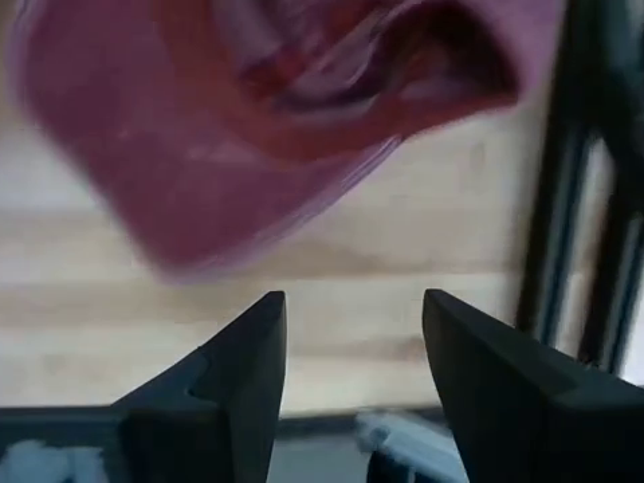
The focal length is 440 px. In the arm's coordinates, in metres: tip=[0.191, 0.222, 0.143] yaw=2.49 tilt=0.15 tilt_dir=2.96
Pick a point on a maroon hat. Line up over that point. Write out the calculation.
Maroon hat: pixel (224, 106)
Spot straight below the gripper: (306, 198)
Gap right in the image ~ -0.043 m
Gap up in the image ~ 0.050 m
Image right, in the arm's axes = (cos(yaw), sin(yaw)) = (cos(2.49), sin(2.49)) = (-0.795, 0.606)
Image up, in the arm's axes = (-sin(yaw), cos(yaw)) = (-0.606, -0.795)
Move = gap right * image right + gap up * image up = -0.043 * (-0.795, 0.606) + 0.050 * (-0.606, -0.795) = (0.004, -0.066) m
Goal = tip + move = (0.191, 0.222) + (0.004, -0.066) = (0.195, 0.156) m
Length of the move = sqrt(0.004**2 + (-0.066)**2) = 0.066 m
Already lined up (within 0.02 m)? 0.066 >= 0.02, so no
